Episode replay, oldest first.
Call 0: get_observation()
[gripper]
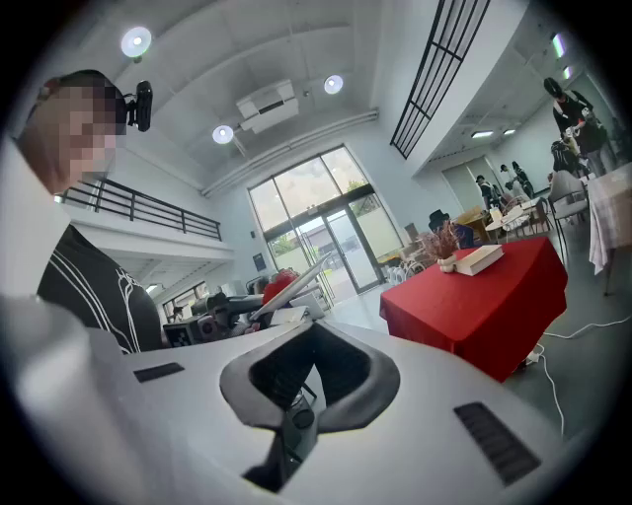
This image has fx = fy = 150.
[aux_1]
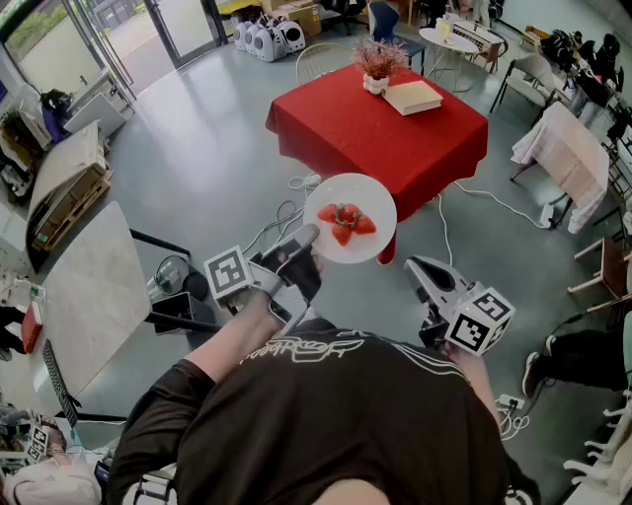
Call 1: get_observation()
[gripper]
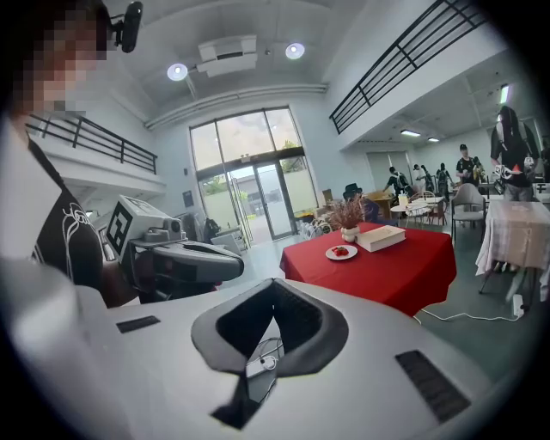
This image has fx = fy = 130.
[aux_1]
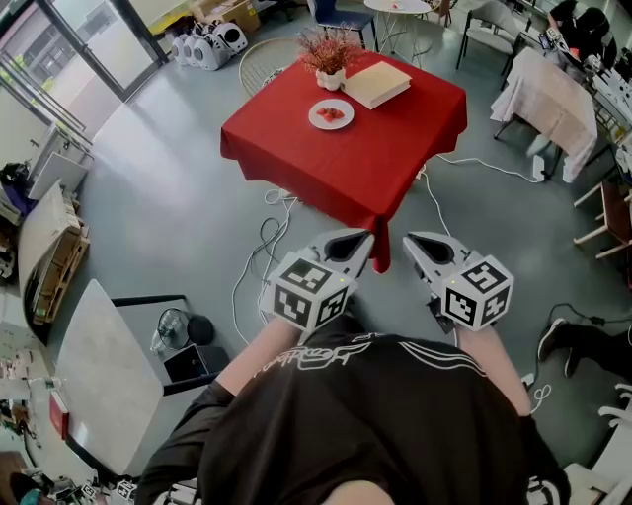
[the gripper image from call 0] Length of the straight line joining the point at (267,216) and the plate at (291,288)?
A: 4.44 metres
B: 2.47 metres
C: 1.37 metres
A: 4.44 metres
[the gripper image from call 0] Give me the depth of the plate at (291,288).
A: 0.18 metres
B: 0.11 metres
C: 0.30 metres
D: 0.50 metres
A: 0.18 metres
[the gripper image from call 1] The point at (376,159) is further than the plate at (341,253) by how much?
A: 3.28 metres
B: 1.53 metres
A: 3.28 metres
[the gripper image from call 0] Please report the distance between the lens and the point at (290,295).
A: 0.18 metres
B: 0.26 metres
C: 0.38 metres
A: 0.18 metres
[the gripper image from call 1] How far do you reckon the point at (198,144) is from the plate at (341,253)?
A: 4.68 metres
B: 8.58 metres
A: 4.68 metres
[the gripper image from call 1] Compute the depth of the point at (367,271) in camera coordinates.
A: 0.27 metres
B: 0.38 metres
B: 0.38 metres
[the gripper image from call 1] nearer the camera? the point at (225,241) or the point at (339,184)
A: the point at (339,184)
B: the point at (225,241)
B: the point at (225,241)
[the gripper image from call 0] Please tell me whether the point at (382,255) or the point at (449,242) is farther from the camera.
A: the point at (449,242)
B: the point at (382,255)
B: the point at (382,255)
